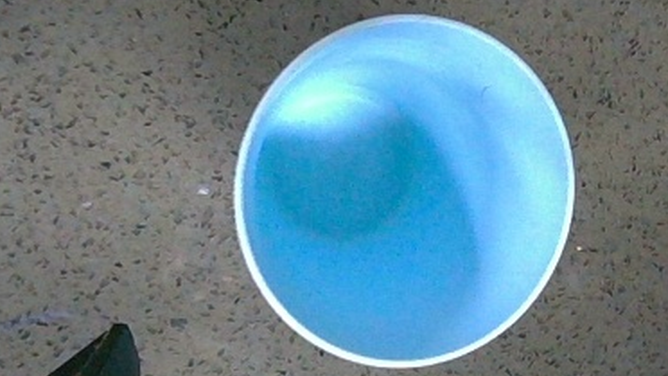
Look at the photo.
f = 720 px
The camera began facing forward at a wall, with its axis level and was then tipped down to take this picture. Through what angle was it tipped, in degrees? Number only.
79
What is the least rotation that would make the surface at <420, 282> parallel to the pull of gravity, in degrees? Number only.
9
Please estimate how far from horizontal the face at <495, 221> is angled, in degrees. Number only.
84
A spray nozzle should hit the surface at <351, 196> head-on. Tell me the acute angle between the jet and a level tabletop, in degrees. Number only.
88
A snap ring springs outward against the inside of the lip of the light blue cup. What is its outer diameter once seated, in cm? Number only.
7
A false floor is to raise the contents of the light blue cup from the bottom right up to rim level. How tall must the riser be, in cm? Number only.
9
